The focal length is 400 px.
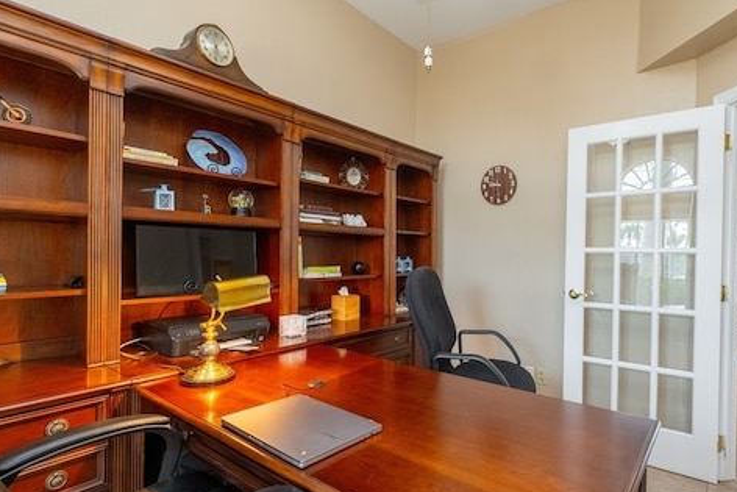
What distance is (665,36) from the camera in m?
2.26

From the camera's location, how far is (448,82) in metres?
3.54

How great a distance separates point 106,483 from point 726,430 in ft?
9.81

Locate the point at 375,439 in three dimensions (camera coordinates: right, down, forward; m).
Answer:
(0.02, 0.51, 1.04)

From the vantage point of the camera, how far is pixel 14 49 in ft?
5.16

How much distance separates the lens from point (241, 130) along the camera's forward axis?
8.10ft

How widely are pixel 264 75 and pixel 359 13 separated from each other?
44.2 inches

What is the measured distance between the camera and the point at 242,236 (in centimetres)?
232

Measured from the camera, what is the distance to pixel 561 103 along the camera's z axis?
2.88m

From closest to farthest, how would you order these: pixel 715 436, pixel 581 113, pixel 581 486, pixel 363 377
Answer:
pixel 581 486
pixel 363 377
pixel 715 436
pixel 581 113

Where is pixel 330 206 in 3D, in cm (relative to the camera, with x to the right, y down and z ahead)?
(-26, -28, 301)

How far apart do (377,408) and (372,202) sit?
200cm

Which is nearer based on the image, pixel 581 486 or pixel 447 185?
pixel 581 486

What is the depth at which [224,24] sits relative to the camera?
2.45 m

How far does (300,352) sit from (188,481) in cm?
74

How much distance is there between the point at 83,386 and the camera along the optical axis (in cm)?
151

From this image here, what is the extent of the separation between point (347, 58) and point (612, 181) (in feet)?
7.03

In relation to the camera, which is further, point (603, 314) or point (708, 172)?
point (603, 314)

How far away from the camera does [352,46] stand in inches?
126

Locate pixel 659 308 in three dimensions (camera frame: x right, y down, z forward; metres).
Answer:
(1.77, 0.38, 2.21)

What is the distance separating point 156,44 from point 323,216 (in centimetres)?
122

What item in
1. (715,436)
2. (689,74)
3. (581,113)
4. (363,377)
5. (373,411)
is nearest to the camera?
(373,411)
